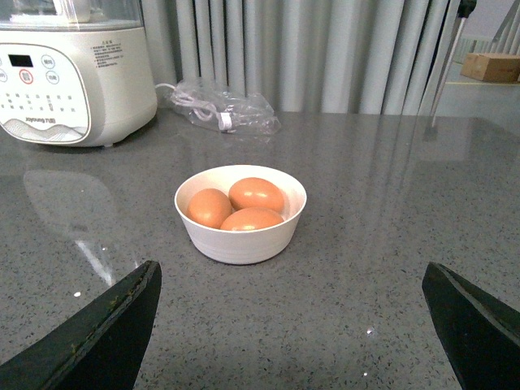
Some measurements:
Checking alignment with the white bowl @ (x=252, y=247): does the arm go left or right?
left
Should you shift left or right to be lined up with the egg @ (x=210, y=207)?
left
how much further does the gripper need to advance to be level with the egg @ (x=210, y=207)
A rough figure will do.
0.17m
Along the gripper's pointing direction, would the white bowl lie beyond a 0.058m advance? Answer yes or no.
yes
